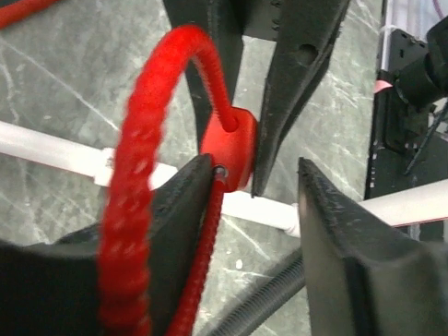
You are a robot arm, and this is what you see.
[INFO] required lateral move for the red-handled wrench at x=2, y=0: Left.
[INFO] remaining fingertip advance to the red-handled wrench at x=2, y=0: 23 cm.
